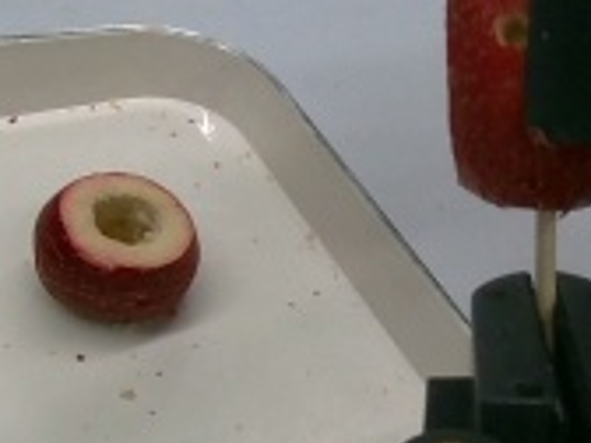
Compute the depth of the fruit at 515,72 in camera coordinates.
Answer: 7.2 centimeters
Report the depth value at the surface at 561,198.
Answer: 7.6 centimeters
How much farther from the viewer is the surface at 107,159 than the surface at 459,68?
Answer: 12.6 centimeters
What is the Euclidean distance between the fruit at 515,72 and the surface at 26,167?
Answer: 14.9 centimeters
